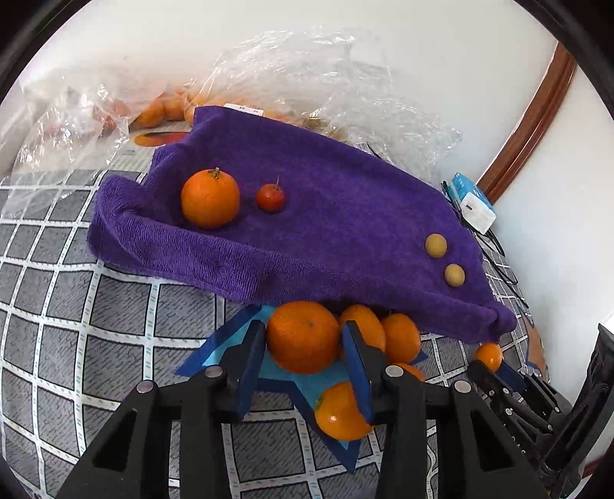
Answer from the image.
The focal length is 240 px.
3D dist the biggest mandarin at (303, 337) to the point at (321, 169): 8.5 inches.
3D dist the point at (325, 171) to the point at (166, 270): 8.4 inches.
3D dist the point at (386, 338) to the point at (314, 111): 12.8 inches.
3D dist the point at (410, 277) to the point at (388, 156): 8.0 inches.
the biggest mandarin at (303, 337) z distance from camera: 4.4 inches.
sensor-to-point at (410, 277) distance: 8.1 inches.
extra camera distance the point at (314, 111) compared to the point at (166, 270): 7.0 inches.
